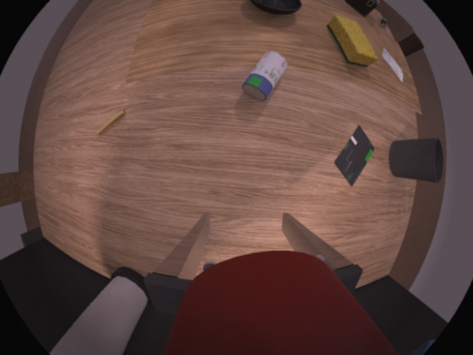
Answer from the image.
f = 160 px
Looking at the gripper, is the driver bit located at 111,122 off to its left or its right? left
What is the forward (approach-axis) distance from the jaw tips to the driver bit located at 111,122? 55 millimetres
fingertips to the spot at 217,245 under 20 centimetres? yes
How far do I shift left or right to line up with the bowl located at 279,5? 71 millimetres right
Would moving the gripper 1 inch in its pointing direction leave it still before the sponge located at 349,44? yes
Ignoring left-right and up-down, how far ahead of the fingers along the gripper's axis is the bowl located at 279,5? 69 millimetres
